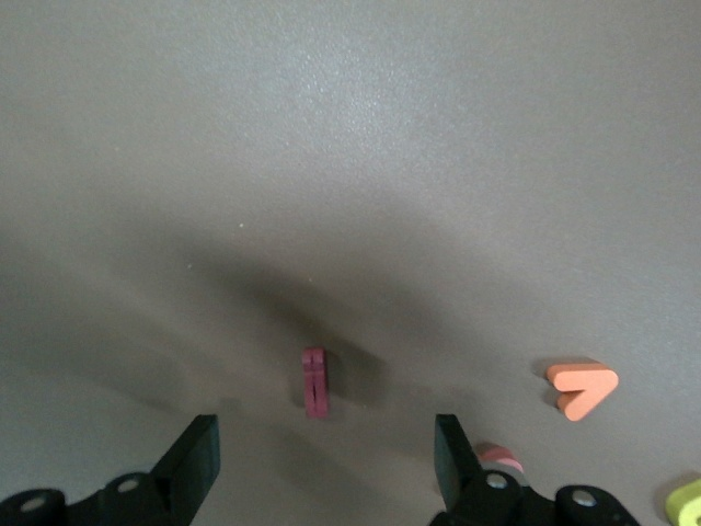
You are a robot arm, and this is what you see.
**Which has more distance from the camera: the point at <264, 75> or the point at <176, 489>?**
The point at <264, 75>

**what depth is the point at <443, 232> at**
Approx. 15.9cm

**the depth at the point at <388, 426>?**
Approx. 17.4cm

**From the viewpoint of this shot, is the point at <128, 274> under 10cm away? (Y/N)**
N

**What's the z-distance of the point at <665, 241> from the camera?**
Approx. 16.1cm

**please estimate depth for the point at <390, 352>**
Approx. 16.8cm

